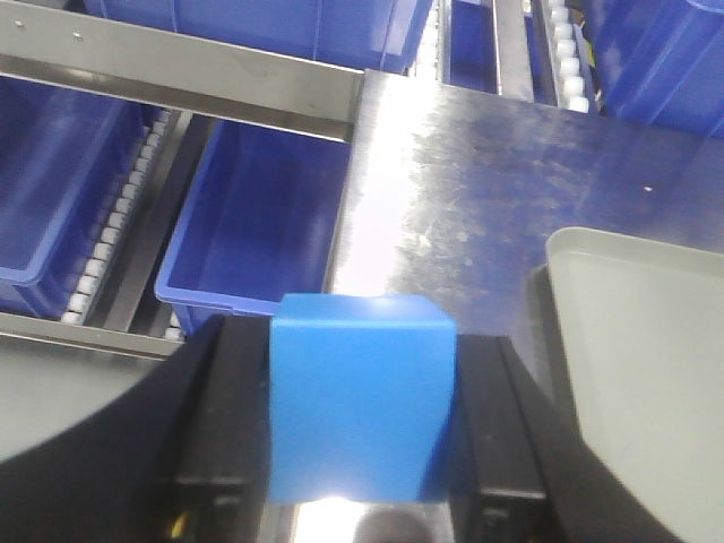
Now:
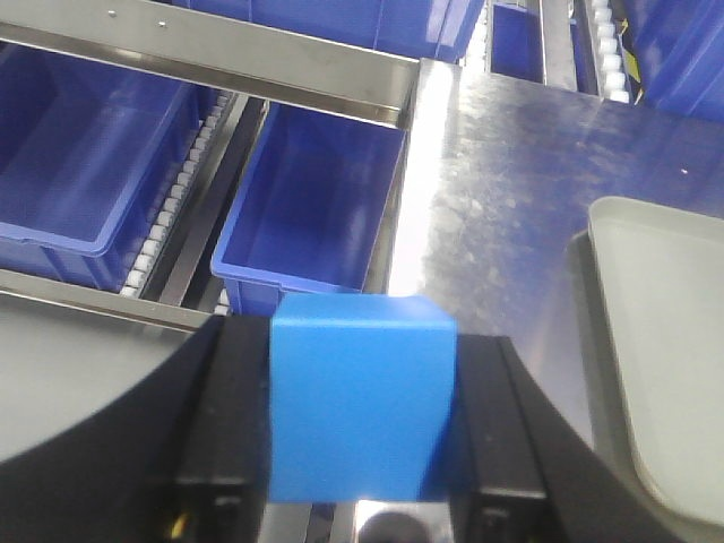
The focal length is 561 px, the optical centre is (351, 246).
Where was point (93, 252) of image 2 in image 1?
[26, 281]
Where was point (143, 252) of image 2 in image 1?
[86, 274]
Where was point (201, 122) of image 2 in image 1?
[148, 129]
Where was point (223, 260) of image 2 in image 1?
[169, 284]
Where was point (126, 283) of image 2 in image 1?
[68, 308]
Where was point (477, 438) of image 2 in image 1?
on the gripper
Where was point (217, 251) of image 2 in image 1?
[162, 274]
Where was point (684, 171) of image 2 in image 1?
[647, 188]
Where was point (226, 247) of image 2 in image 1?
[172, 269]
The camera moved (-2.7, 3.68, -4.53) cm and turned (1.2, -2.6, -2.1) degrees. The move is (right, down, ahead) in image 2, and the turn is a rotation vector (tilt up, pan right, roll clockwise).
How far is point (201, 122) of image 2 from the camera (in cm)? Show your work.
Match in image 1: (148, 129)
Lens distortion: small
Corrected for the turn = (148, 129) rotated by (-1.2, 2.6, 2.1) degrees = (181, 136)
Parallax in x = 181 - 201 = -20 px
Pixels from centre = 181 - 351 = -170 px
Depth = (focal length * move right - pixels from centre * move ahead) / parallax = (561 * (-2.7) - (-170) * (-4.53)) / (-20) = (-1514.7 - 770.1) / (-20) = -2284.8 / (-20) = 114.2 cm
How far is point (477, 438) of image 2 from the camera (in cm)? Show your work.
Match in image 1: it moves with the camera, so can't triangulate
Estimated depth ~ 8.5 cm
